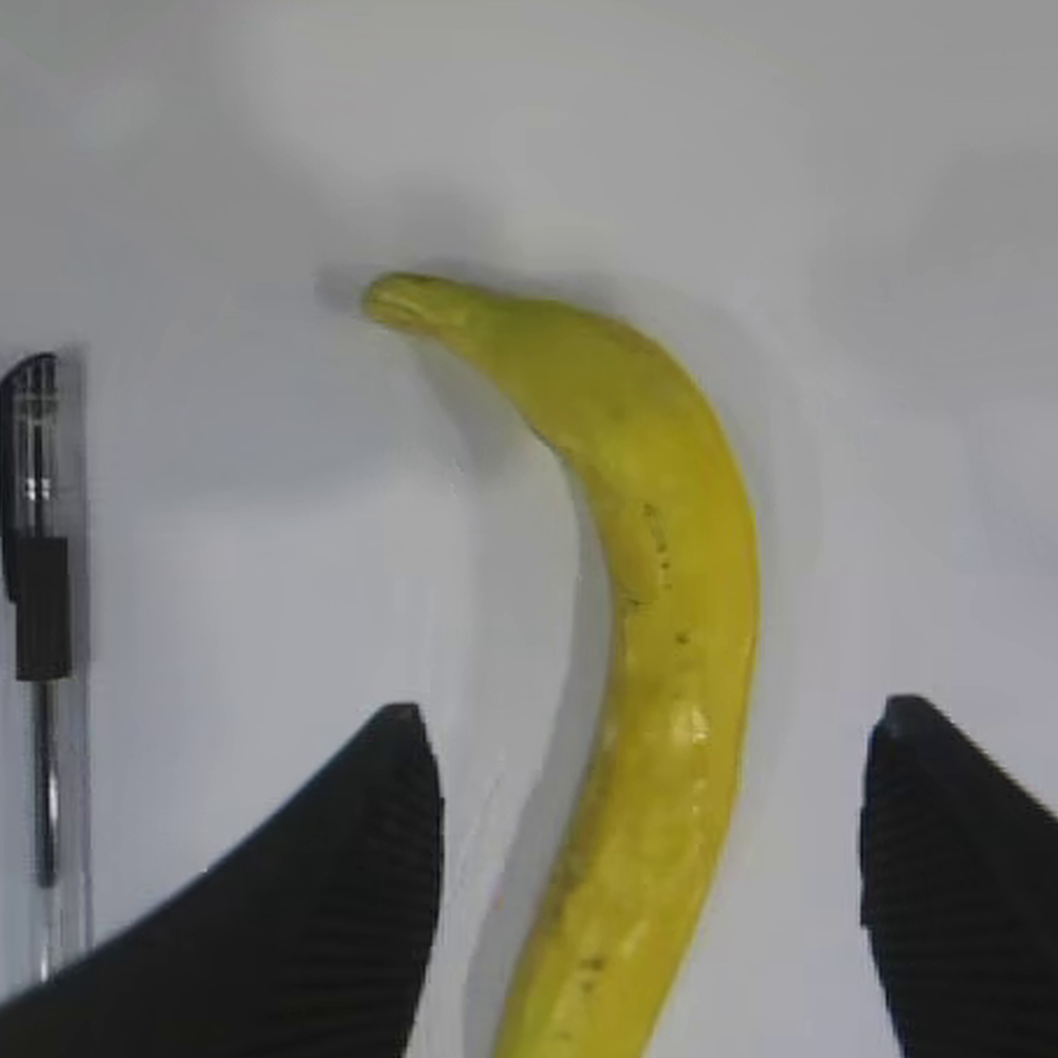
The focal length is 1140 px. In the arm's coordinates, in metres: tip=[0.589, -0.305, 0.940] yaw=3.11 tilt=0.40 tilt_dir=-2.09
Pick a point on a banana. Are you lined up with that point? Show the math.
Banana: pixel (654, 515)
Spot straight below the gripper: (508, 556)
Offset right in the image ≈ 0.027 m
Offset up in the image ≈ 0.012 m
Image right, in the arm's axes = (cos(yaw), sin(yaw)) = (cos(3.11), sin(3.11)) = (-1.000, 0.032)
Image up, in the arm's axes = (-sin(yaw), cos(yaw)) = (-0.032, -1.000)
Move = offset right × image right + offset up × image up = 0.027 × (-1.000, 0.032) + 0.012 × (-0.032, -1.000) = (-0.027, -0.011) m
New position = tip + move = (0.589, -0.305) + (-0.027, -0.011) = (0.562, -0.316) m
Distance to move = √((-0.027)² + (-0.011)²) = 0.029 m
Lined up (within 0.02 m)? 0.029 ≥ 0.02, so no
